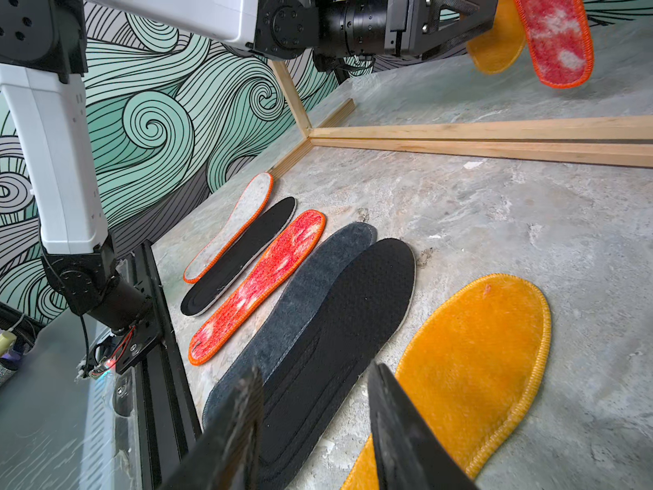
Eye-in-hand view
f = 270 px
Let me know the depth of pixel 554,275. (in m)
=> ~0.221 m
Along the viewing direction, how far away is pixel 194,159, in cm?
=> ~72.2 cm
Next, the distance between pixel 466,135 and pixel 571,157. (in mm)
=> ~98 mm
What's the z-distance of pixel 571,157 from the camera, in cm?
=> ~27.2 cm
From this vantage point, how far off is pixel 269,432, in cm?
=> ~22.3 cm
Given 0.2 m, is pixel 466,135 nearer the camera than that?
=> Nope
